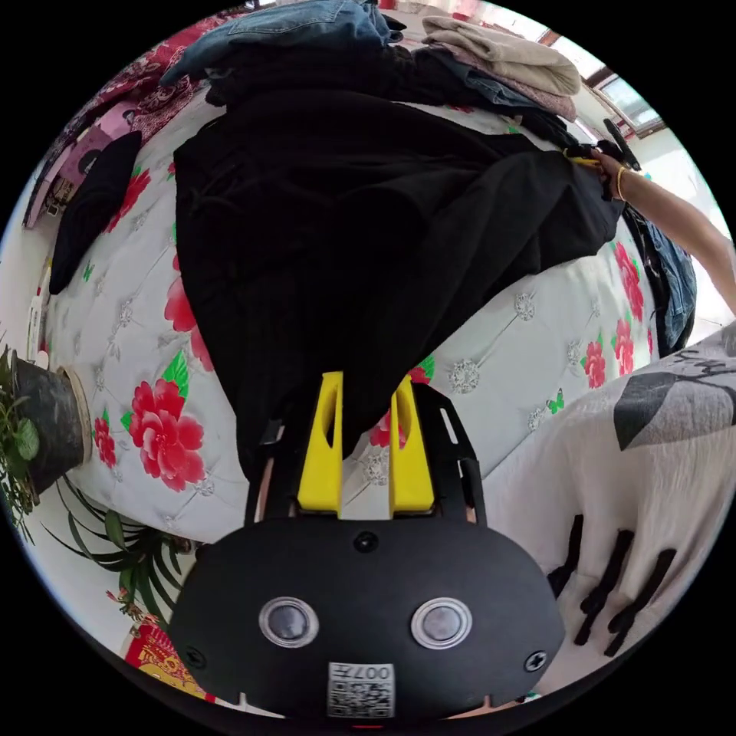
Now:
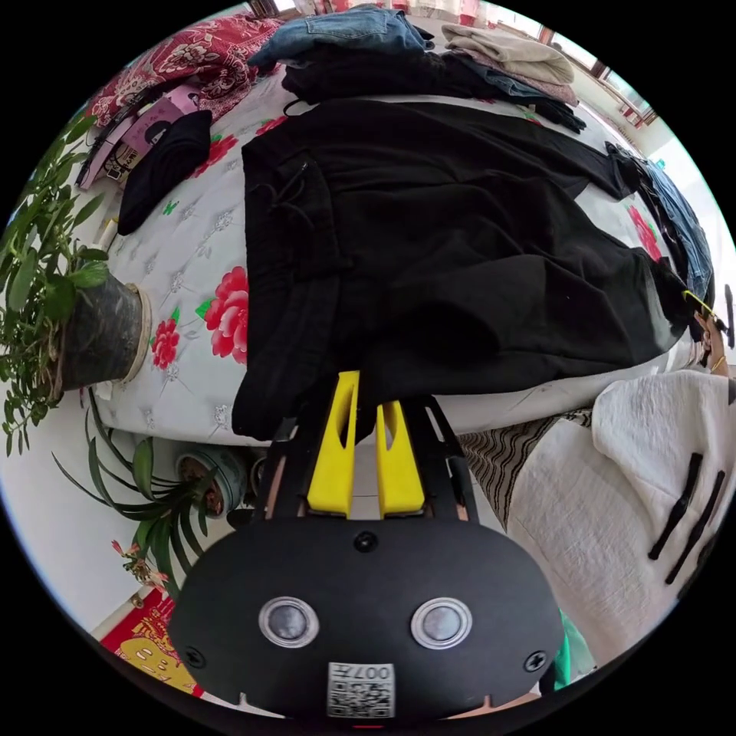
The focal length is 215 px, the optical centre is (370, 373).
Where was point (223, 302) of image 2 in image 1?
[141, 421]
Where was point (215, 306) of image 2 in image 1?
[136, 423]
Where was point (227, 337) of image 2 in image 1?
[153, 460]
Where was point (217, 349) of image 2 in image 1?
[148, 468]
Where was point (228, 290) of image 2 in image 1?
[141, 408]
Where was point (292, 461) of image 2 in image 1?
on the gripper
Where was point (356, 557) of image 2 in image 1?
on the gripper
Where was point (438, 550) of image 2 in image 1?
on the gripper
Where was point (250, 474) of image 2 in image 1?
hidden
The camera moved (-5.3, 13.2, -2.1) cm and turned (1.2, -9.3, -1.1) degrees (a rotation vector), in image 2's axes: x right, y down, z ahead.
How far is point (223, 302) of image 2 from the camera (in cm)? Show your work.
Same point in image 1: (141, 421)
Lens distortion: too large to triangulate
Depth ≈ 20.6 cm
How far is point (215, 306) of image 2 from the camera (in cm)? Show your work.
Same point in image 1: (136, 423)
Lens distortion: too large to triangulate
Depth ≈ 20.7 cm
